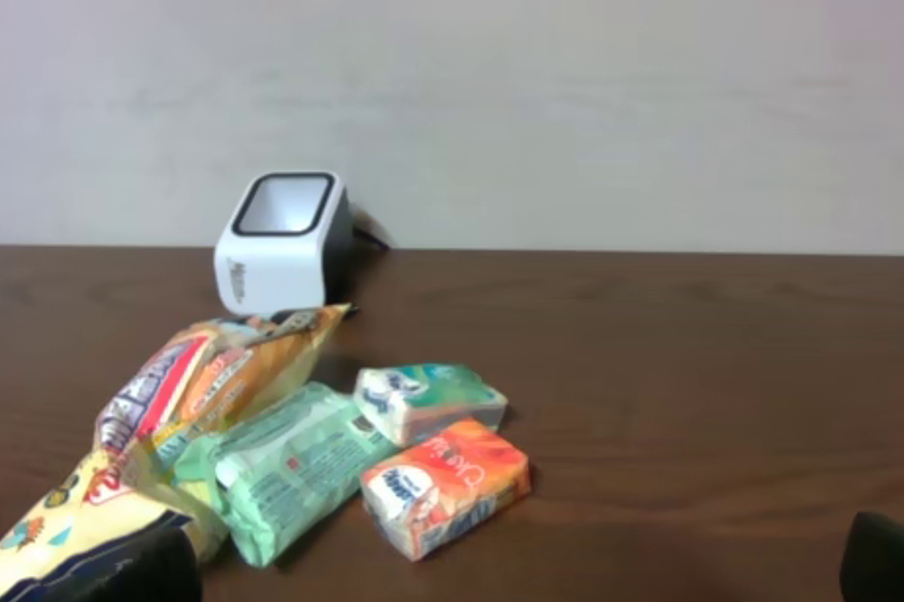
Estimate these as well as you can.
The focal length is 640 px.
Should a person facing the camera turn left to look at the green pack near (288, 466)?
No
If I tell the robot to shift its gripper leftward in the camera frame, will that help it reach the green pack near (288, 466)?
Yes
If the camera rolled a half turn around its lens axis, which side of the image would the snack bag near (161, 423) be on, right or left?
Right
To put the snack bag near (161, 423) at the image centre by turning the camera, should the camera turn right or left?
Left
